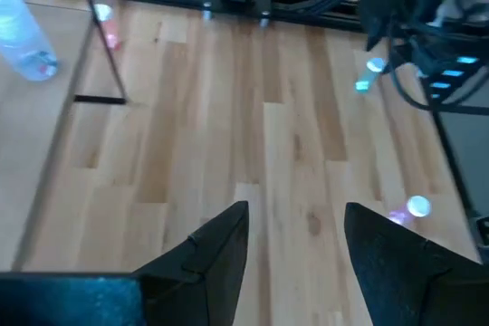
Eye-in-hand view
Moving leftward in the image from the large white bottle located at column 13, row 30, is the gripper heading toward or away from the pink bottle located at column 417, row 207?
Away from
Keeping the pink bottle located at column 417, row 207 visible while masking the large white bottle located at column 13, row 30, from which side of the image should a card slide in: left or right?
Left
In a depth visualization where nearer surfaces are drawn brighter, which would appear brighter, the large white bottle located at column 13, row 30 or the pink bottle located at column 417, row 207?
The large white bottle
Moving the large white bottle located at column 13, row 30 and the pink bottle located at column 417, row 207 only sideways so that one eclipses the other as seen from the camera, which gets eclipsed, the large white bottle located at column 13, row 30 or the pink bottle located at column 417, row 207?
The pink bottle
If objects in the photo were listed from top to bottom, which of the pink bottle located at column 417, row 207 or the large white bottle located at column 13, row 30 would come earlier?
The large white bottle
